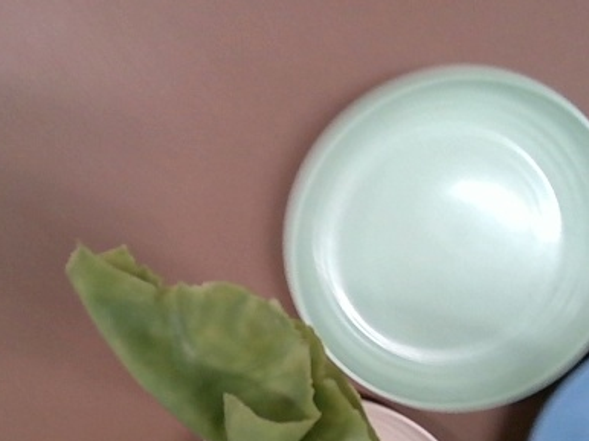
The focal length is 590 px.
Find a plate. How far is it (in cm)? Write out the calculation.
Location: (457, 241)
Edges: (357, 102), (561, 373)
Apparent size = √((561 − 357)² + (373 − 102)²) = 339 px
Physical size ≈ 20.3 cm
Depth = focal length × physical size / apparent size = 590 × 20.3 / 339 = 35.3 cm
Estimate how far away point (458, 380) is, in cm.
36.7
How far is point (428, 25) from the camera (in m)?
0.337
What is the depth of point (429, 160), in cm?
34.7
